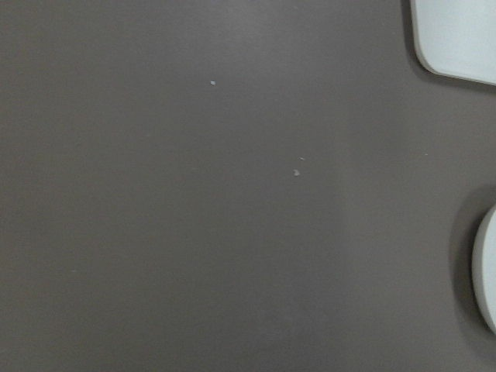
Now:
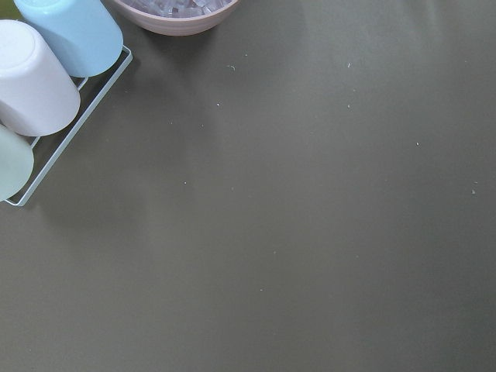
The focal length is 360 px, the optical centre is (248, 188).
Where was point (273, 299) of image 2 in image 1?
out of view
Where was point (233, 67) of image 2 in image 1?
out of view
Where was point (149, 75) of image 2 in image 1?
out of view
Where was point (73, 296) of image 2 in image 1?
out of view
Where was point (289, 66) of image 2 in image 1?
out of view
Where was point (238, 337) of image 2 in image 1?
out of view
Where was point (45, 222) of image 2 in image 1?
out of view
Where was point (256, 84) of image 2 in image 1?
out of view
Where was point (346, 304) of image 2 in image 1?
[50, 361]
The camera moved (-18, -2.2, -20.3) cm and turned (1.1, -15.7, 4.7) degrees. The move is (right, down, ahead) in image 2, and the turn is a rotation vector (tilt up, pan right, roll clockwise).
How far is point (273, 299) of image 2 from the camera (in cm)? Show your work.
In image 1: out of view, so can't triangulate
Depth ≈ 45.3 cm
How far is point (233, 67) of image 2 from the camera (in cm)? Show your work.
In image 1: out of view, so can't triangulate
Depth ≈ 47.9 cm
